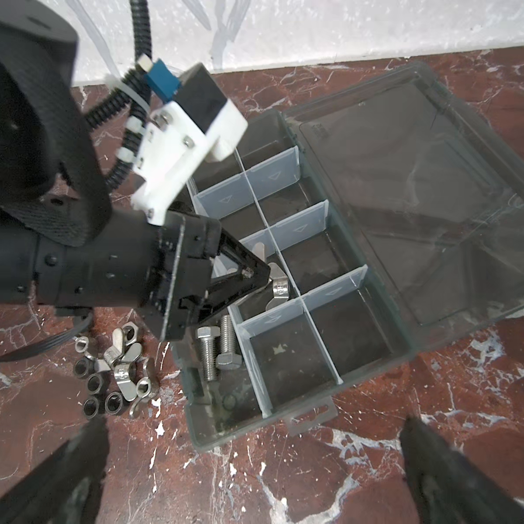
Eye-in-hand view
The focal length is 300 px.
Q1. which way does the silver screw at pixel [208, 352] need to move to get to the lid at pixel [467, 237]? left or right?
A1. right

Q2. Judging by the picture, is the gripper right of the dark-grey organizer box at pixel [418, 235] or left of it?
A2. left

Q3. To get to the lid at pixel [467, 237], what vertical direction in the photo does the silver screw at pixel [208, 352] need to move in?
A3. up

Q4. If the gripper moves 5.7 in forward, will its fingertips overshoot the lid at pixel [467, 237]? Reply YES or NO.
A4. NO

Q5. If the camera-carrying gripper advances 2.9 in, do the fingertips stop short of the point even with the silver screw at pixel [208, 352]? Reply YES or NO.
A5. YES

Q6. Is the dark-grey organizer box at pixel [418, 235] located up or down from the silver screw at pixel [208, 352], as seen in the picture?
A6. up

